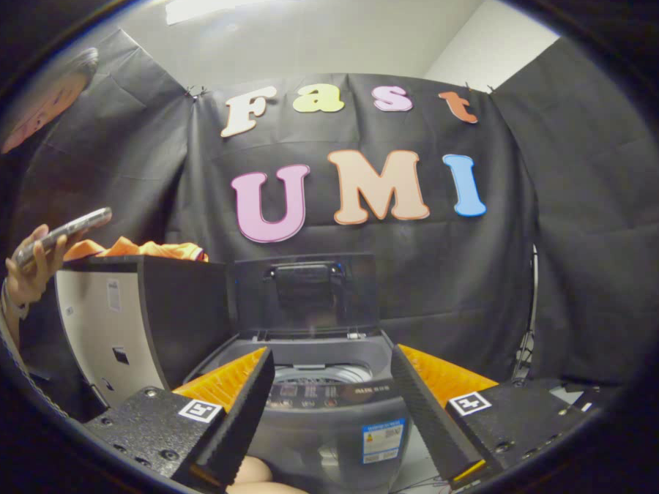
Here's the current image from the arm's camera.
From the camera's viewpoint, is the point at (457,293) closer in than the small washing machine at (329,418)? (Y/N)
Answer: N
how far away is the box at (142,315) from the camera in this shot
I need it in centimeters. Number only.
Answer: 24.6
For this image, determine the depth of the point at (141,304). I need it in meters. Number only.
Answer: 0.247
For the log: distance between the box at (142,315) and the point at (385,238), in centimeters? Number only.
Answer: 66.1
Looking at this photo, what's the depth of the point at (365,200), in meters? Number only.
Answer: 0.734
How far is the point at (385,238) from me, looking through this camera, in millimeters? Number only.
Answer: 725
